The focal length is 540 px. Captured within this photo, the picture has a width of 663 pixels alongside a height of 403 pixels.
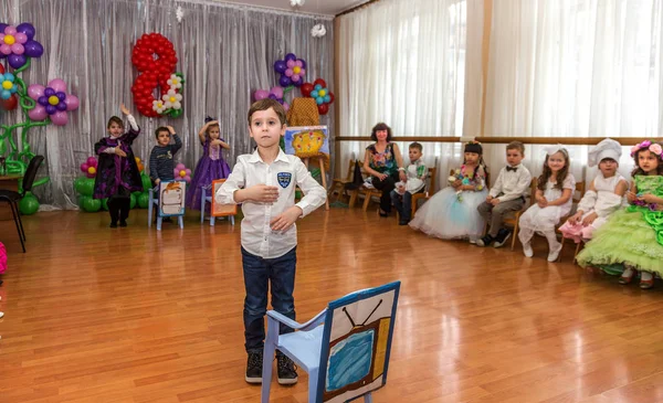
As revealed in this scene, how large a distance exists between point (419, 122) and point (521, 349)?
4.82 m

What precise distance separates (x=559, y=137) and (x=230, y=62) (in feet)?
16.7

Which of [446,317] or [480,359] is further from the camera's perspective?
[446,317]

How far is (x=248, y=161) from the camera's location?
7.29 ft

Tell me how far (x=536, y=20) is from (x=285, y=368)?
4492 millimetres

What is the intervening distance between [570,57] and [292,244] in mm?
3927

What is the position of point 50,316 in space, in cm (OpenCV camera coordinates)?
(-159, 65, 305)

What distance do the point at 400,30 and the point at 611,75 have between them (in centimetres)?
339

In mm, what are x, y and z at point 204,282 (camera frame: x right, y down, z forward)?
(-884, 564, 3781)

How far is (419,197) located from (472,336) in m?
3.75

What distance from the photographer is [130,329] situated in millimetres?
2867

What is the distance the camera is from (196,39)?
8.01 metres

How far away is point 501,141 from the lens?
575 cm

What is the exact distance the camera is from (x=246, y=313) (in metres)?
2.31

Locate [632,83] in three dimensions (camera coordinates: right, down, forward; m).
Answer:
(2.50, -0.98, 4.49)

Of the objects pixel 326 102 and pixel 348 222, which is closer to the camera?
pixel 348 222

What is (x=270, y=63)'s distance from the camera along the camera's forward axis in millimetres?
8562

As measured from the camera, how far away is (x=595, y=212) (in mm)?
4324

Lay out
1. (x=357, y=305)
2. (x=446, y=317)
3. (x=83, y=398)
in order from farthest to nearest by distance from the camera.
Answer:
1. (x=446, y=317)
2. (x=83, y=398)
3. (x=357, y=305)

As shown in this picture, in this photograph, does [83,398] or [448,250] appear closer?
[83,398]

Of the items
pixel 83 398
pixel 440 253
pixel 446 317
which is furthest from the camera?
pixel 440 253

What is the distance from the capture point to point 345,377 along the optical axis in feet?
5.70

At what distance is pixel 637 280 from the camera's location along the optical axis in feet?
12.8
